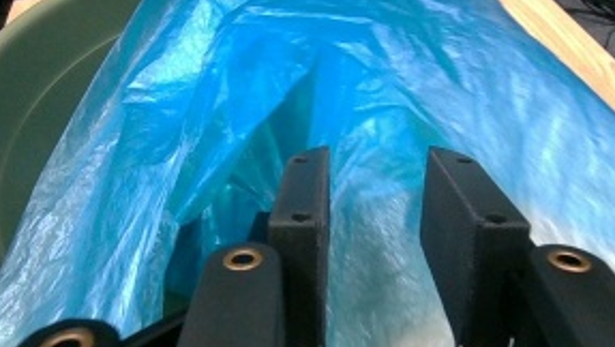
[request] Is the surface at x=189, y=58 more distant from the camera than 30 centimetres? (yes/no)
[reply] No.
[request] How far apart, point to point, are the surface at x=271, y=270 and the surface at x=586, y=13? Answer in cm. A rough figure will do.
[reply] Around 174 centimetres, point to point.
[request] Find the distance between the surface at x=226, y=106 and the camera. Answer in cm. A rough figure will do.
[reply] Roughly 16 centimetres from the viewpoint.
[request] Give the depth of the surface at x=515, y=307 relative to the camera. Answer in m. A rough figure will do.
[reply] It's about 0.07 metres away.
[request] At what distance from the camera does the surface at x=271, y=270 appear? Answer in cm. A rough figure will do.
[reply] It's roughly 7 centimetres from the lens.
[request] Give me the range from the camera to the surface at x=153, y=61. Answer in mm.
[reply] It's about 178 millimetres away.
